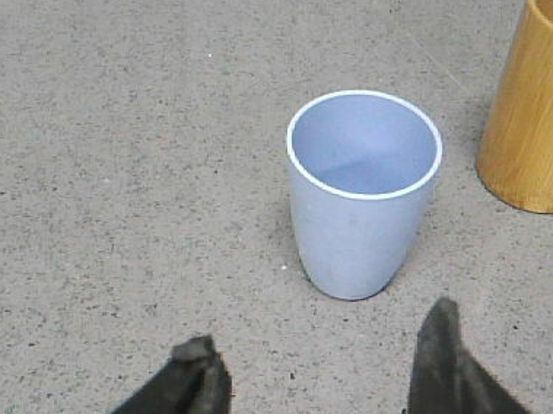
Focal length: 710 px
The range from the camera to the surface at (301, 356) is 39.4 cm.
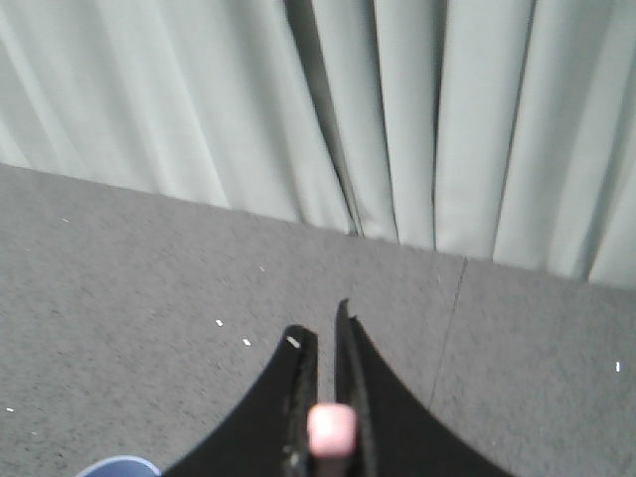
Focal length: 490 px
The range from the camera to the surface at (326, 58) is 51.9 cm.
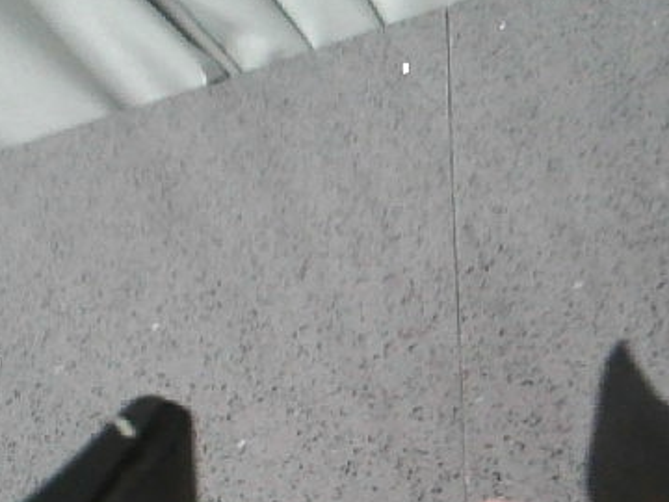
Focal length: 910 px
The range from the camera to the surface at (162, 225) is 51.1 cm.
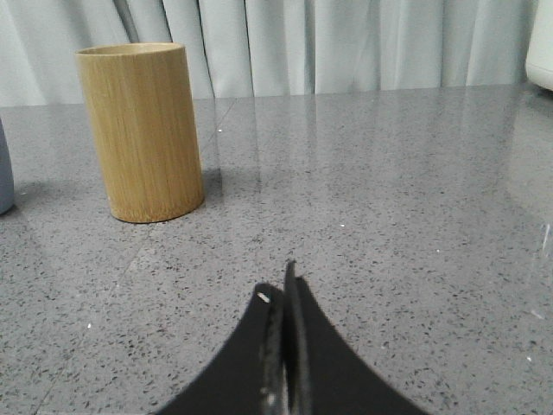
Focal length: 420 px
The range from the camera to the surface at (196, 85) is 75.5 cm.
